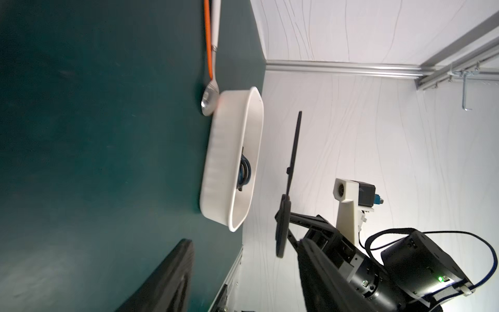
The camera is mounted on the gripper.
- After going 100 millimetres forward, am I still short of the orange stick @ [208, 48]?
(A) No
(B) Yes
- B
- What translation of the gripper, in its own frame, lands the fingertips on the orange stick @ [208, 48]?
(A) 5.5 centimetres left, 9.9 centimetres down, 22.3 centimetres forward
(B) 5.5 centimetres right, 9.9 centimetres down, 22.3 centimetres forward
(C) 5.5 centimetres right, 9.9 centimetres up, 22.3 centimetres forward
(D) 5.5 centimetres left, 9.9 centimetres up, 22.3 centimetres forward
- D
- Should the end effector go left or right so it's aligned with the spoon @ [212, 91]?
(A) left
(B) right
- A
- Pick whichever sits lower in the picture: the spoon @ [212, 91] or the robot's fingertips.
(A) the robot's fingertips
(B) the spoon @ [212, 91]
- A
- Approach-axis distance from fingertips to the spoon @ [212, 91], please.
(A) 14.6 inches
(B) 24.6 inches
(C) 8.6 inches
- C
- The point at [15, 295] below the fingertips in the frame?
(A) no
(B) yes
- B
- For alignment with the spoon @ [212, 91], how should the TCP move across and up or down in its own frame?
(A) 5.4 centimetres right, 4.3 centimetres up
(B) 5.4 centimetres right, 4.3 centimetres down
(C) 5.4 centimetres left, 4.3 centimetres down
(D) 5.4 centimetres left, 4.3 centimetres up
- D
